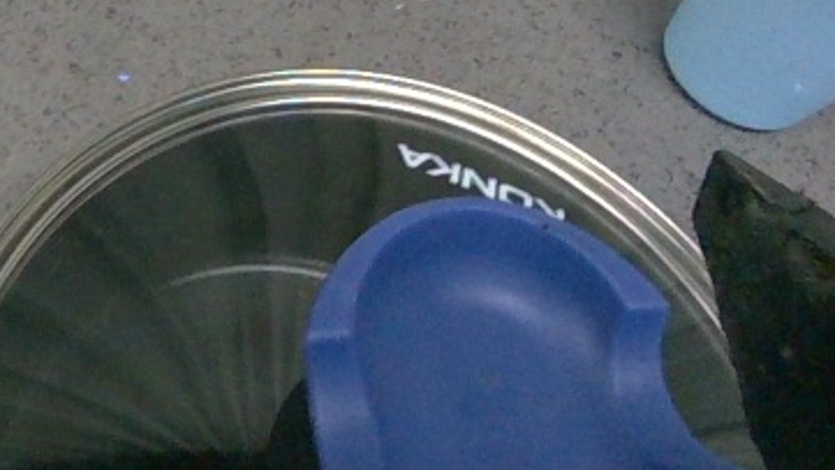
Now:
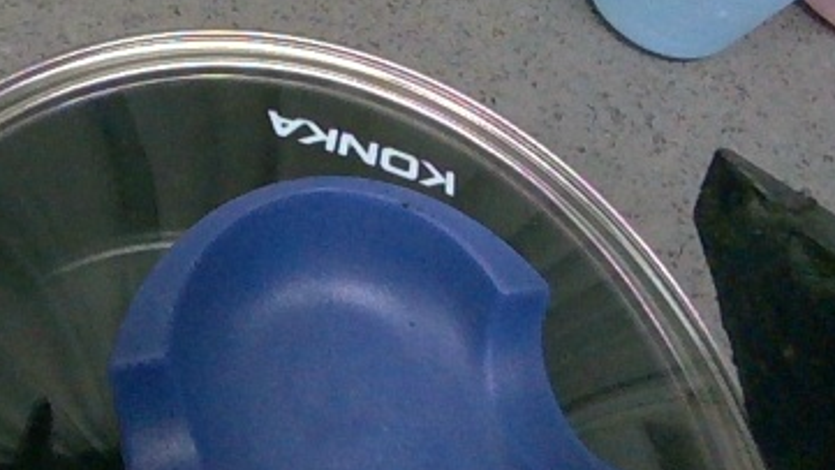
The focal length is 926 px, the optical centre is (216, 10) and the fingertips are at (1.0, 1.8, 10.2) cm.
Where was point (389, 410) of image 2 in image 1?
[531, 398]
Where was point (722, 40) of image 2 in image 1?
[796, 114]
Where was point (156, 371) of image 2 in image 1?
[341, 346]
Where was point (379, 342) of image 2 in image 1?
[520, 341]
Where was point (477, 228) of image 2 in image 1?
[606, 250]
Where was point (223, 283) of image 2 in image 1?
[394, 278]
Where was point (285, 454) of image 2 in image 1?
[444, 427]
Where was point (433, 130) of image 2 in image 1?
[539, 174]
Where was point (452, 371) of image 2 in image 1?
[583, 369]
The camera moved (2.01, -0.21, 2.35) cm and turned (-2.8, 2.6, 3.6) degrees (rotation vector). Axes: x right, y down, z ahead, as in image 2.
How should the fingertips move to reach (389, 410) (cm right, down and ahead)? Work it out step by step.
In image 1: (531, 398)
Lens distortion: small
Corrected for the turn = (531, 398) rotated by (2.8, -2.6, -3.6) degrees = (501, 322)
Parallax in x = 501 - 389 = 112 px
Pixels from centre = 501 - 216 = 285 px
Depth = (focal length · move right - pixels from centre · move ahead) / parallax = (926 · 2.01 - 285 · 2.35) / 112 = (1861.26 - 669.75) / 112 = 1191.51 / 112 = 10.6 cm
Right of the camera = (x - centre x) · depth / focal length = (389 - 216) · 10.6 / 926 = 2.0 cm
Down from the camera = (y - centre y) · depth / focal length = (410 - 10) · 10.6 / 926 = 4.6 cm
Offset = (right, down, depth) - fingertips = (2.0, 4.6, 10.6) - (1.0, 1.8, 10.2) = (1.0, 2.8, 0.4) cm
Would closing now pinch that exact spot? no
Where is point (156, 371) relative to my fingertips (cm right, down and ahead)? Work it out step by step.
In image 1: (341, 346)
Lens distortion: small
Corrected for the turn = (341, 346) rotated by (2.8, -2.6, -3.6) degrees = (316, 287)
Parallax in x = 316 - 156 = 160 px
Pixels from centre = 316 - 216 = 100 px
Depth = (focal length · move right - pixels from centre · move ahead) / parallax = (926 · 2.01 - 100 · 2.35) / 160 = (1861.26 - 235) / 160 = 1626.26 / 160 = 10.2 cm
Right of the camera = (x - centre x) · depth / focal length = (156 - 216) · 10.2 / 926 = -0.7 cm
Down from the camera = (y - centre y) · depth / focal length = (371 - 10) · 10.2 / 926 = 4.0 cm
Offset = (right, down, depth) - fingertips = (-0.7, 4.0, 10.2) - (1.0, 1.8, 10.2) = (-1.7, 2.2, 0.0) cm
Would closing now pinch that exact spot? no
